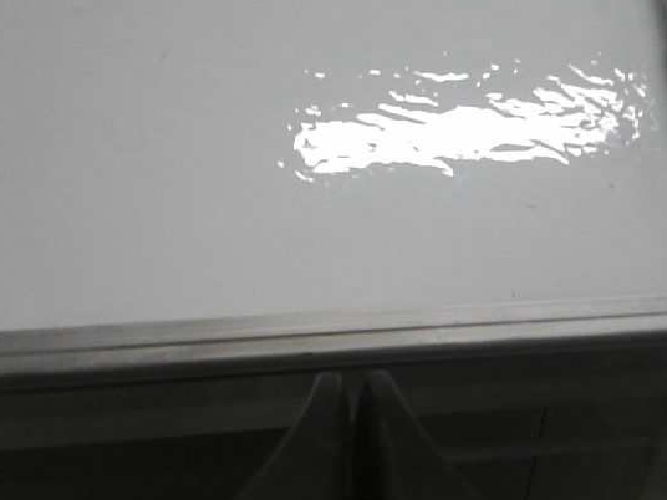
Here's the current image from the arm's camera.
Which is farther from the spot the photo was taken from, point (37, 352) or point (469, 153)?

point (469, 153)

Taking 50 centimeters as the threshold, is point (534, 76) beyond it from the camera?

no

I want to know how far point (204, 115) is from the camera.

~28.5 centimeters

